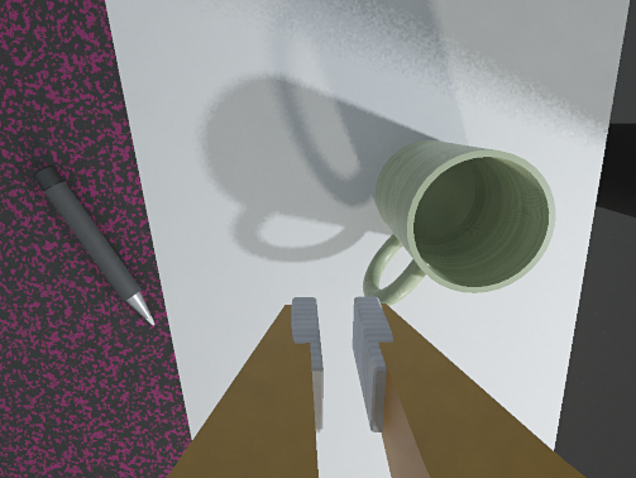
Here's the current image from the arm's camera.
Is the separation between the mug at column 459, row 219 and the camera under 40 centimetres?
Yep

